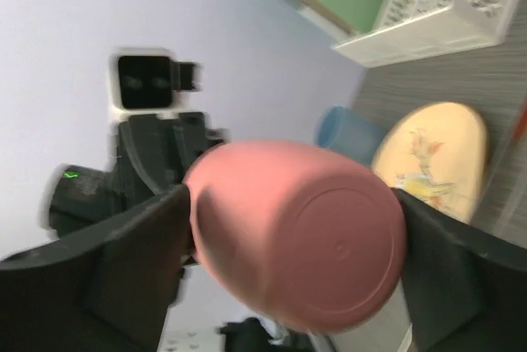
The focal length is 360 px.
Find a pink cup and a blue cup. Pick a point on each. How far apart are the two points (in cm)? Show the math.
Pink cup: at (299, 232), depth ≈ 10.5 cm
Blue cup: at (344, 133), depth ≈ 52.3 cm
Offset in the image plane ≈ 8.7 cm
Depth offset = 52.3 - 10.5 = 41.8 cm
Straight-line distance = sqrt(offset in the image plane^2 + depth offset^2) = sqrt(8.7^2 + 41.8^2) = 42.7 cm
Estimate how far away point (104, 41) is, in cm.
63.4
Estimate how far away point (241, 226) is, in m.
0.113
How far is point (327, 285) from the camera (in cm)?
10.7
